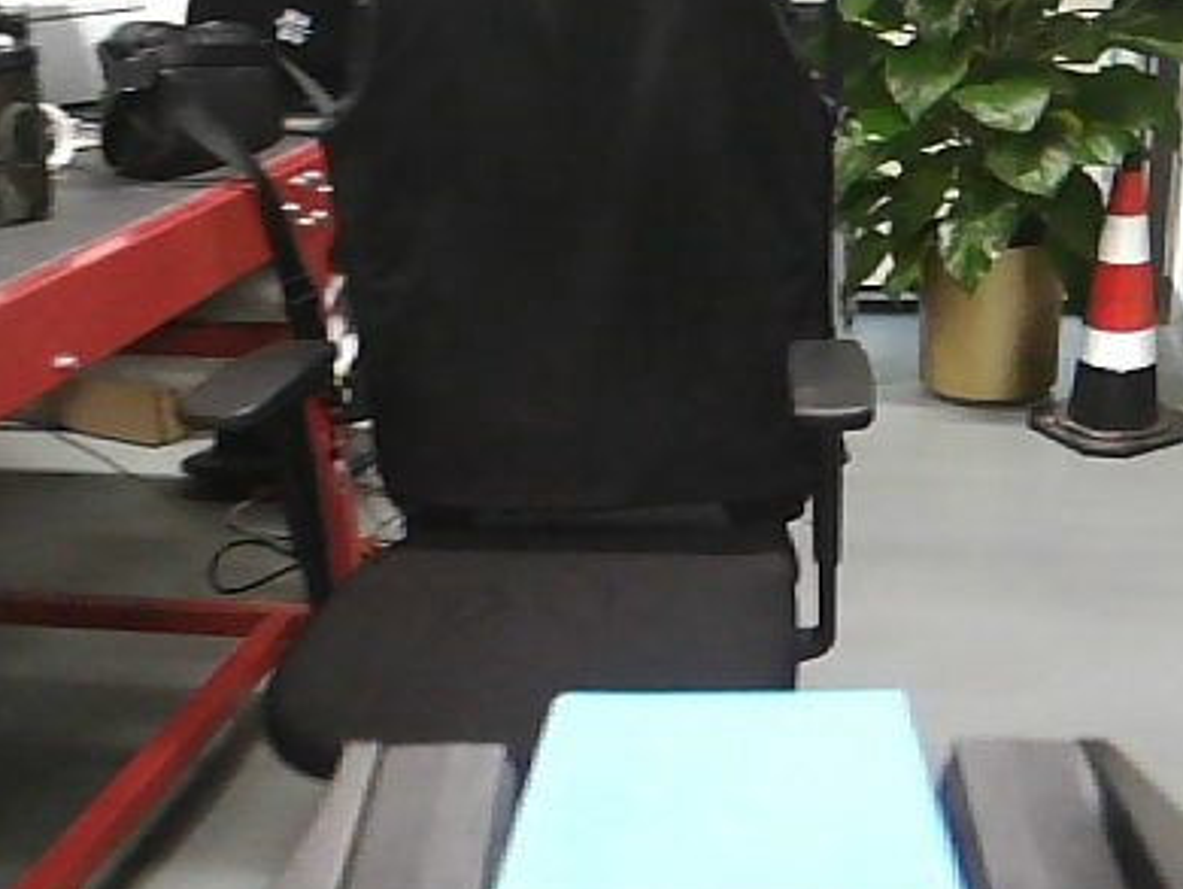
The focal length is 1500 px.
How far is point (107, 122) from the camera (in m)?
1.732
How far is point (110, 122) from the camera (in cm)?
173.3
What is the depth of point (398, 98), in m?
1.584
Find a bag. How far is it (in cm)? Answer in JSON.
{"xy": [219, 71], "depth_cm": 180.1}
